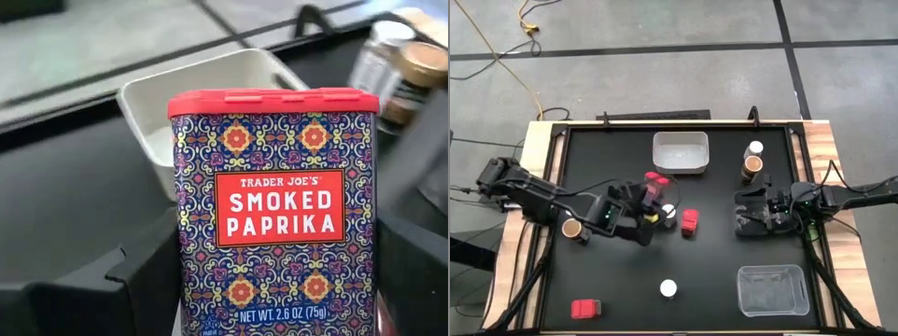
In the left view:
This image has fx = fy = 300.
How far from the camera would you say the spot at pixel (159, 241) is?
7.8 centimetres.
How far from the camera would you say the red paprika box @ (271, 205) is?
8.4 centimetres.
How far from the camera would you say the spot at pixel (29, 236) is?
32.3 centimetres.
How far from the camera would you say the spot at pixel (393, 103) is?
38.0 centimetres.
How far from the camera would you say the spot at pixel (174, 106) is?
8.4 centimetres.
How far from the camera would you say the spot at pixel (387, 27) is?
38.8 centimetres.
